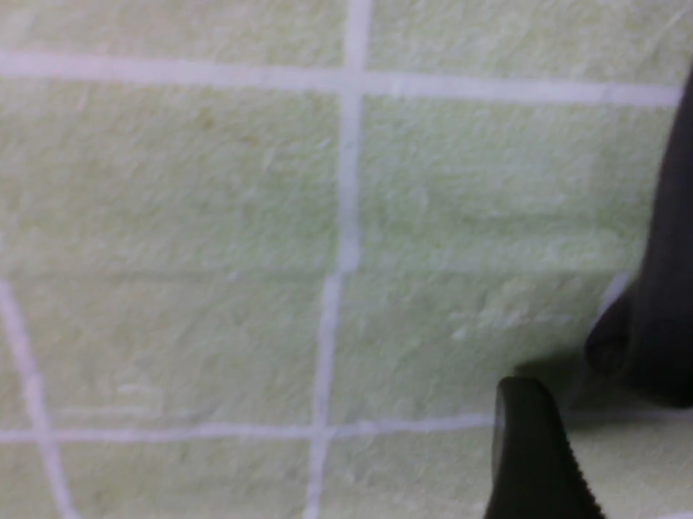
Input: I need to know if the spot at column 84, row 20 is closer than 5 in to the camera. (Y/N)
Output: Y.
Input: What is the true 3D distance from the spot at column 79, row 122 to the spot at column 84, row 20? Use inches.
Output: 0.5 in.
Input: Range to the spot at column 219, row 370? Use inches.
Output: 4.4 in.
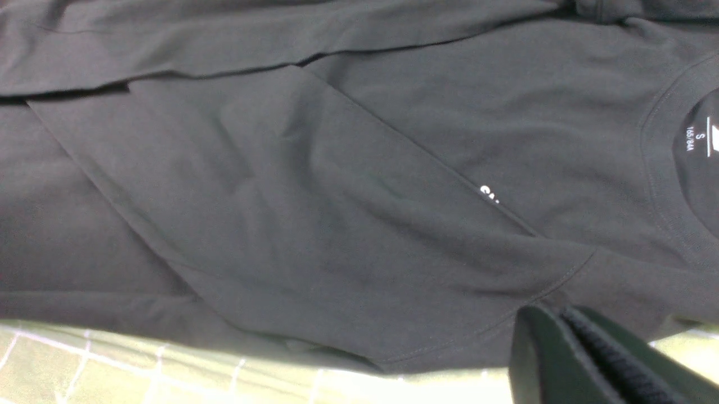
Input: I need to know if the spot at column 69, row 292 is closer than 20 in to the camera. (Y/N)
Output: Y.
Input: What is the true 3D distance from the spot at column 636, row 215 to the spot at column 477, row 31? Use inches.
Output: 7.1 in.
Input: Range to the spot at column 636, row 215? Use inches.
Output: 13.7 in.
